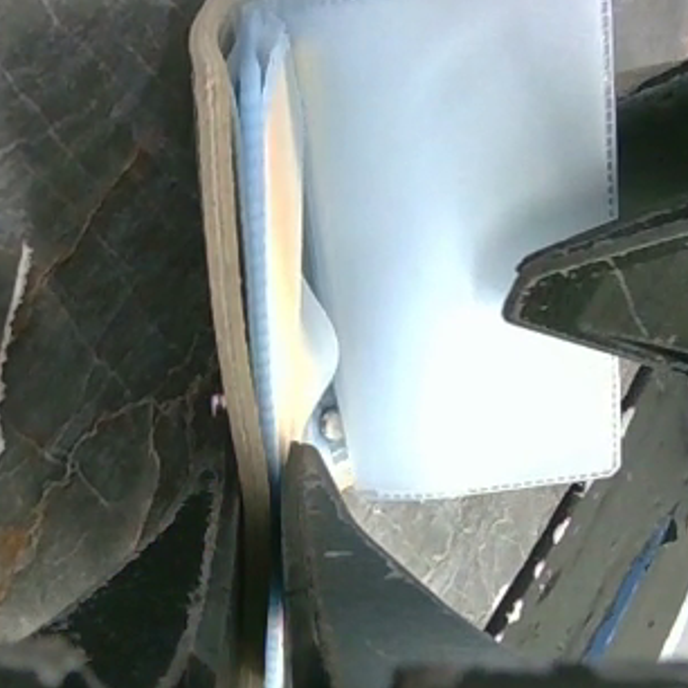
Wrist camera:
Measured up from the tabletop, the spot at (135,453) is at 0.0 centimeters.
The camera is 12.2 centimeters above the tabletop.
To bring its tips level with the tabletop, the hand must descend 2.6 centimeters.
